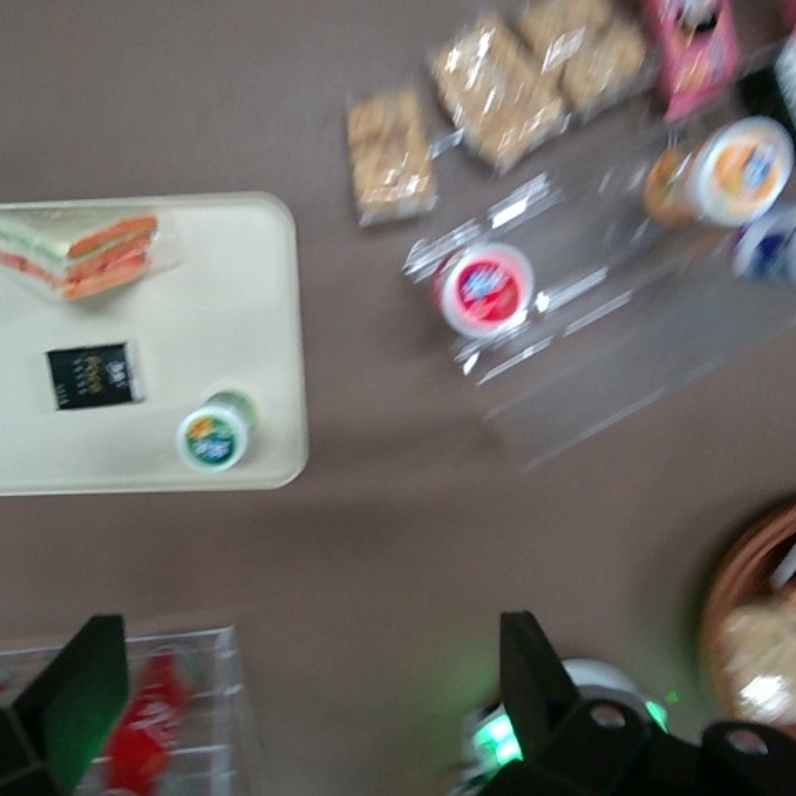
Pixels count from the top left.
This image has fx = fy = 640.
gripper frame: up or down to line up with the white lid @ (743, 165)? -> Move the gripper up.
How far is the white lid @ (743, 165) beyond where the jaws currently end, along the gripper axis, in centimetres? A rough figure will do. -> About 27 cm along the axis.
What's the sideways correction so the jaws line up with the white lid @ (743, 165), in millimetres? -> 249 mm to the right, more or less.
